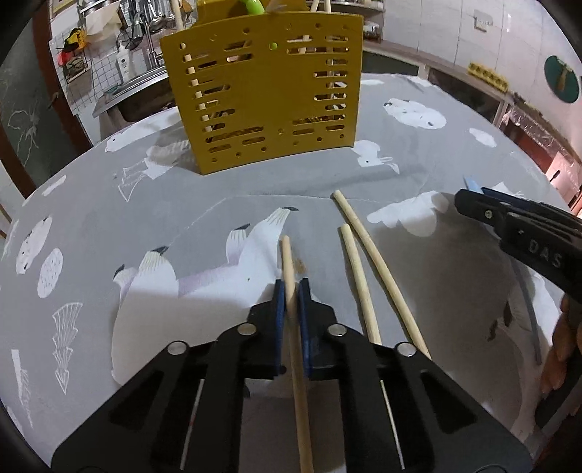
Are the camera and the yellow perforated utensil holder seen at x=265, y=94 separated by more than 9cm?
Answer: Yes
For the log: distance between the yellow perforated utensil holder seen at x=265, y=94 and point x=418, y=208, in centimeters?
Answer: ~14.7cm
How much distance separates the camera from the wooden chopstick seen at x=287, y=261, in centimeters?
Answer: Somewhere near 13.2cm.
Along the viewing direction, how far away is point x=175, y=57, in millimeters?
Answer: 104mm, roughly.
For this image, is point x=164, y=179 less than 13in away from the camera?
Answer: Yes
